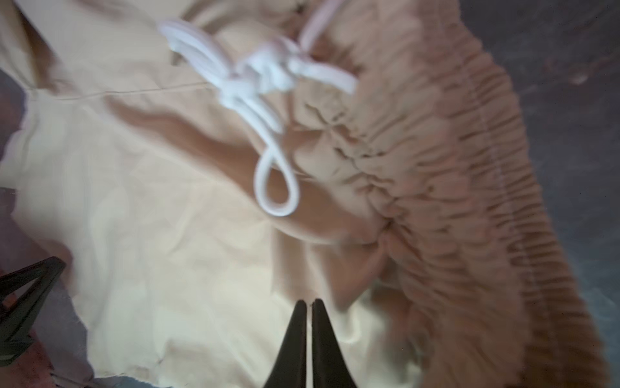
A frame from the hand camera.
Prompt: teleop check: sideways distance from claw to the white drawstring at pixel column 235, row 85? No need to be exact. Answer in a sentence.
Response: The side-to-side move that centers the gripper on the white drawstring at pixel column 235, row 85 is 28mm left.

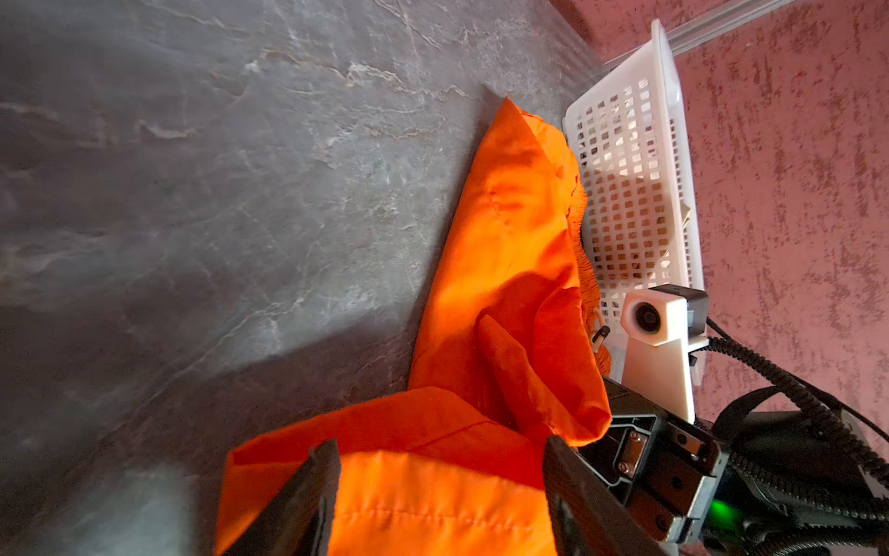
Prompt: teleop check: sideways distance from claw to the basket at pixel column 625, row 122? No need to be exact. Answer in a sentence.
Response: The side-to-side move that centers the gripper on the basket at pixel column 625, row 122 is 194mm right.

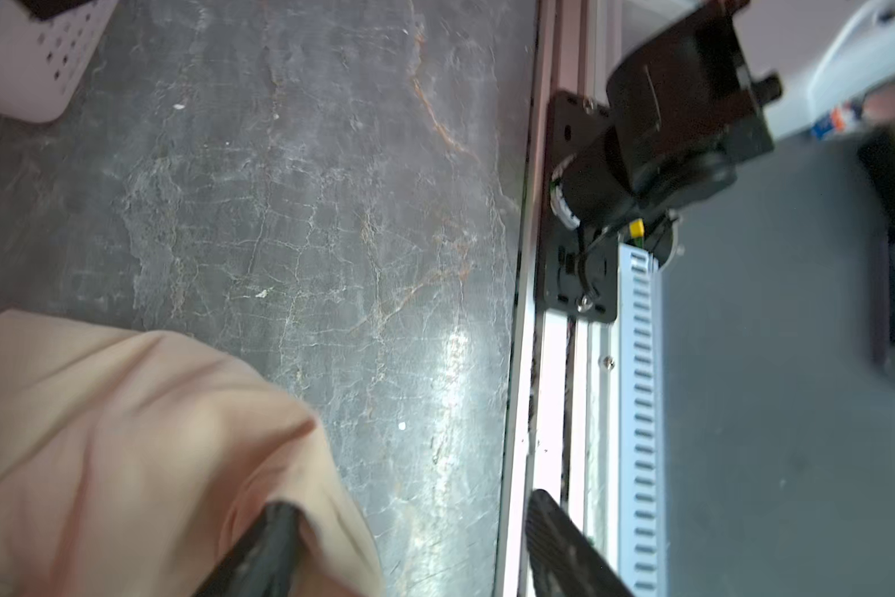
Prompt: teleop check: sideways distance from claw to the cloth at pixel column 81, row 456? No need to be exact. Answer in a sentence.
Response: The side-to-side move that centers the gripper on the cloth at pixel column 81, row 456 is 137mm left.

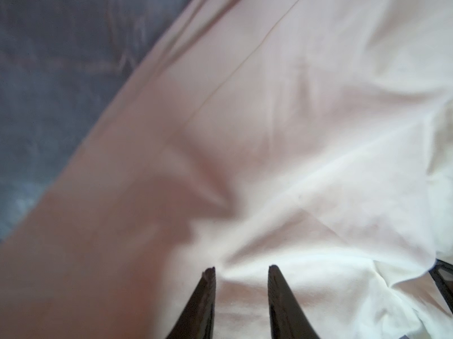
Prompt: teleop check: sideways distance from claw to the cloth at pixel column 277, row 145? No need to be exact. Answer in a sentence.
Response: The side-to-side move that centers the gripper on the cloth at pixel column 277, row 145 is 24mm right.

